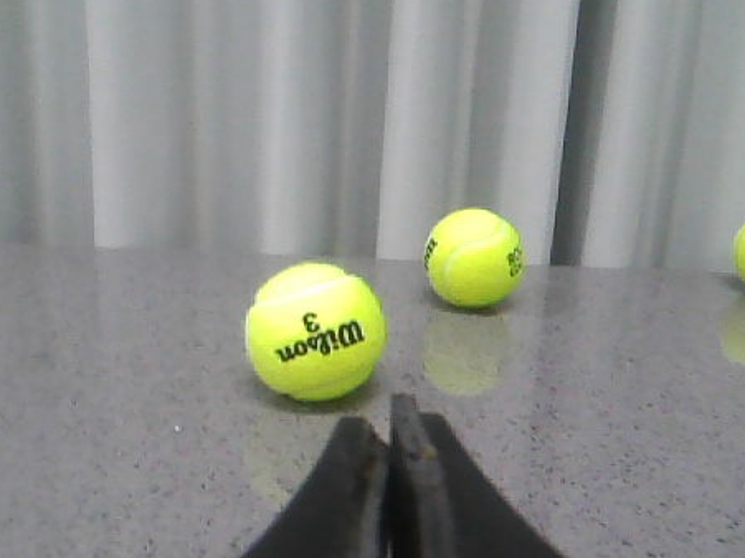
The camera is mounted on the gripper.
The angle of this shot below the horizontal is 17 degrees.
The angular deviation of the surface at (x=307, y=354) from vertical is 2 degrees.
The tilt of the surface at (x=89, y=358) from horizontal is 0 degrees.
